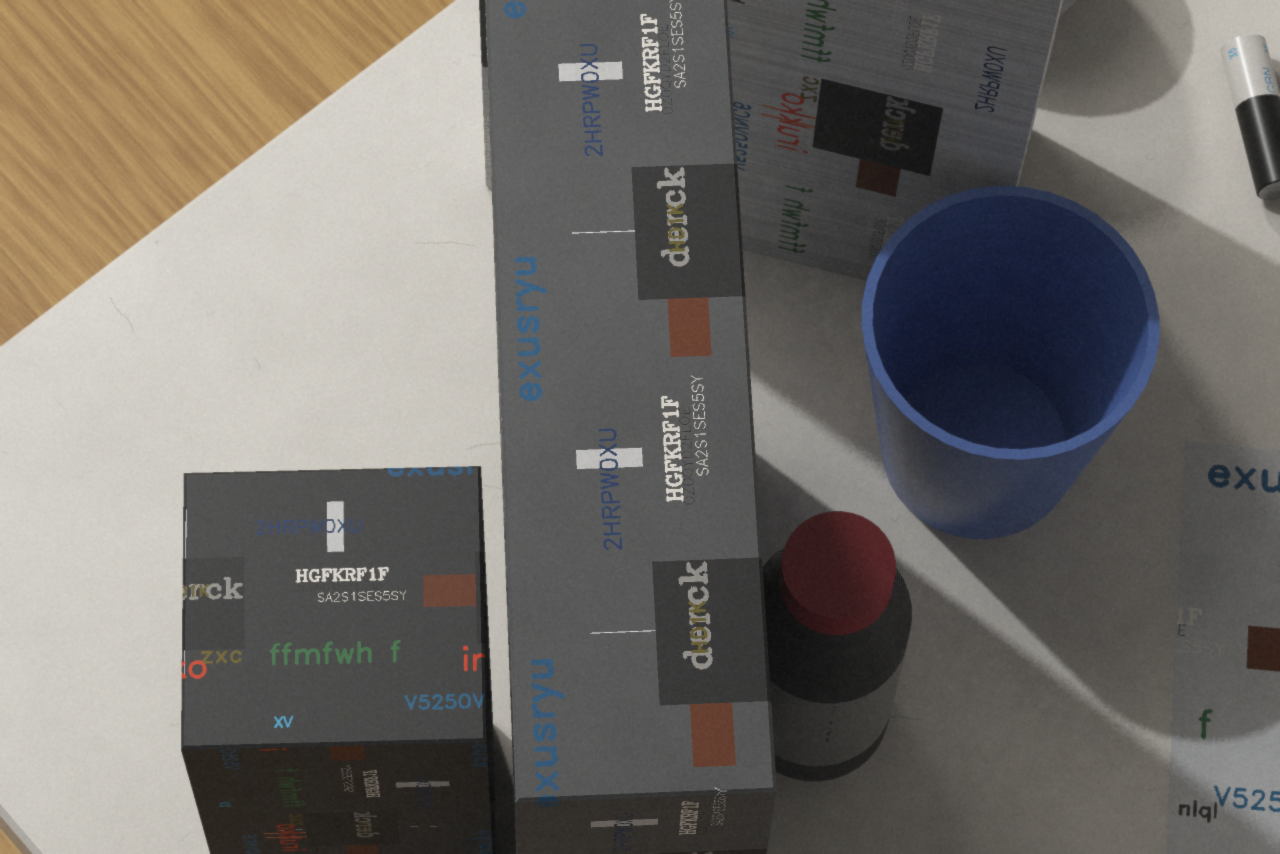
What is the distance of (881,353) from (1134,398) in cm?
8.0

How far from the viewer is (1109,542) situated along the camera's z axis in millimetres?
1206

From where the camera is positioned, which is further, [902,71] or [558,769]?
[902,71]

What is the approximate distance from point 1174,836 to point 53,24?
0.936 metres

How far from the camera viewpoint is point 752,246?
1.234 m

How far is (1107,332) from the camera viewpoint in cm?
116.4

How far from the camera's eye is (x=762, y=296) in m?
1.233

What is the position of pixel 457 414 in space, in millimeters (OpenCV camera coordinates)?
(-54, -4, 1217)

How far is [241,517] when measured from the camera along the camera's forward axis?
3.239 feet

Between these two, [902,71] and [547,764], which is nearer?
[547,764]

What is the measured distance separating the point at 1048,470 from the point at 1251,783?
0.120 metres

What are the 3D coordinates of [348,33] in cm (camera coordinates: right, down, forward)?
(-13.8, -18.7, 194.6)

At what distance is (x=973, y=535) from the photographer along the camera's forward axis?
1201mm

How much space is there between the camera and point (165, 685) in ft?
3.883

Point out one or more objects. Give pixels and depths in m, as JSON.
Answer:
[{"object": "box", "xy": [338, 661], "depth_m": 0.974}, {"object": "battery", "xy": [1256, 108], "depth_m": 1.244}]

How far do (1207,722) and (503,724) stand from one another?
0.203 metres

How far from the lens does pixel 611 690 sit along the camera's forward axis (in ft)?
2.916

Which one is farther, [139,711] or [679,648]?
[139,711]
